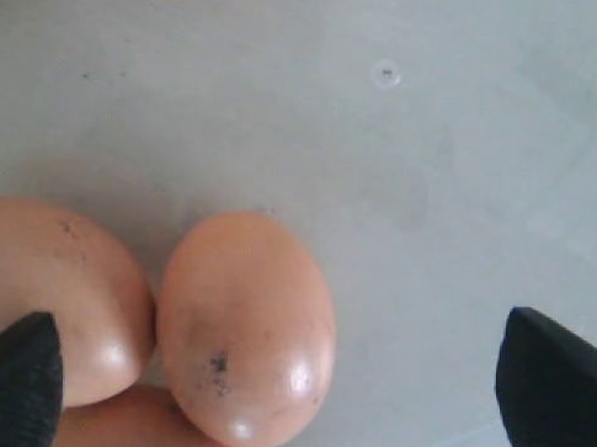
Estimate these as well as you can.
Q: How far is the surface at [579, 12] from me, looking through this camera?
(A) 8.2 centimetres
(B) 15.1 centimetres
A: (B)
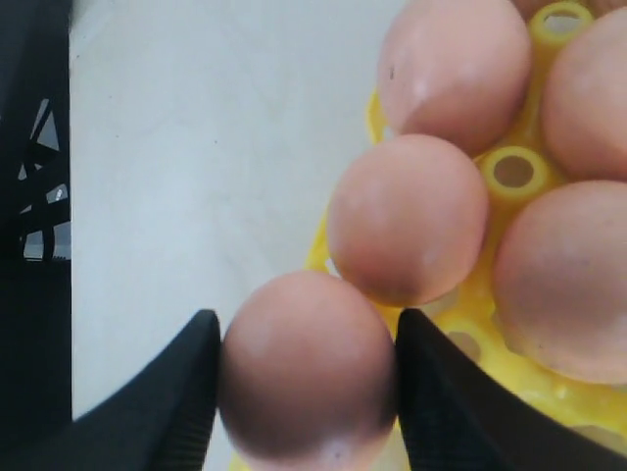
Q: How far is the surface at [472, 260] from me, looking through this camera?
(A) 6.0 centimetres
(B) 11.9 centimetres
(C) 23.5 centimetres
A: (B)
